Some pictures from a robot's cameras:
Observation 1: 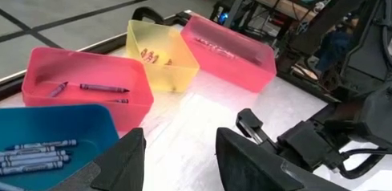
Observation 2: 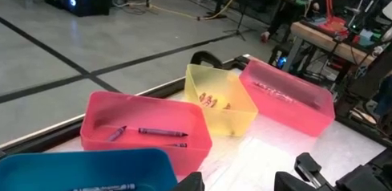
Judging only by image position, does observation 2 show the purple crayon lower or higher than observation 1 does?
lower

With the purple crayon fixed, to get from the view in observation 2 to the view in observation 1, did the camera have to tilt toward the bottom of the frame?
yes

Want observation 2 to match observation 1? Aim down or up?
down

